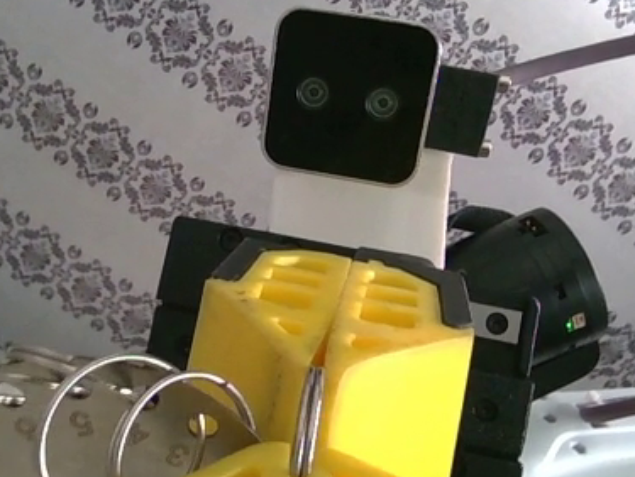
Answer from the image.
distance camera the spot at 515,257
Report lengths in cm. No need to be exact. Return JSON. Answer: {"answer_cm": 25}
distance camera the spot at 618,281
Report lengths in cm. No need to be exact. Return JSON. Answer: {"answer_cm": 68}
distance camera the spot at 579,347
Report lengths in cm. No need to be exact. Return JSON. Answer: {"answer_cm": 26}
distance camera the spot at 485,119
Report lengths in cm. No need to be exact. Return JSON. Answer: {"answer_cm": 18}
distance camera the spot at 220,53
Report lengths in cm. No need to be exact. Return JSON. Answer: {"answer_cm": 59}
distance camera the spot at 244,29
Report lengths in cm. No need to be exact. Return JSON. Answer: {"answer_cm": 59}
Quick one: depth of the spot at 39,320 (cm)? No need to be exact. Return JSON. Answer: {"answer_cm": 68}
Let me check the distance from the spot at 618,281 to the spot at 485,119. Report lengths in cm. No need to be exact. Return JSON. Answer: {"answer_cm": 57}
